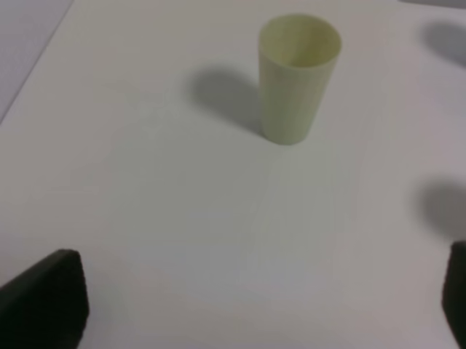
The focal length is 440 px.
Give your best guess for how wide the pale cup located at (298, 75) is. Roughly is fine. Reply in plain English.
The span of the pale cup located at (298, 75) from edge to edge is 5 centimeters.

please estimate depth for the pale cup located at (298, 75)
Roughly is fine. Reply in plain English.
In this image, the depth of the pale cup located at (298, 75) is roughly 32 centimeters.

